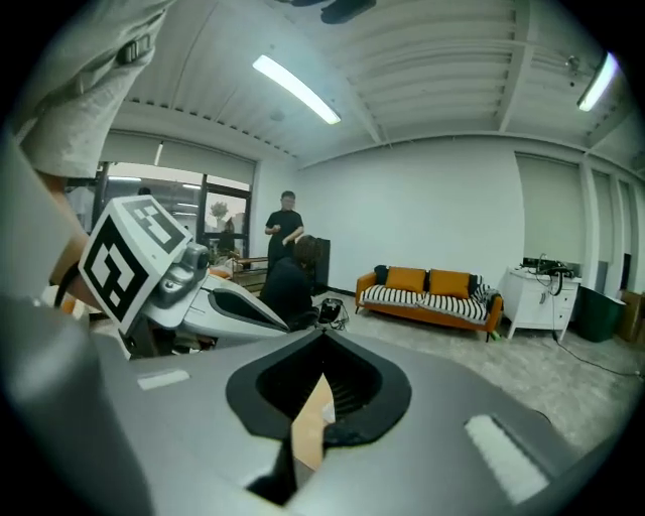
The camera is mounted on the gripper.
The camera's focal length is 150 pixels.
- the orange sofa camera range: 161 cm
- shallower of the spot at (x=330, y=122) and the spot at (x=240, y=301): The spot at (x=240, y=301)
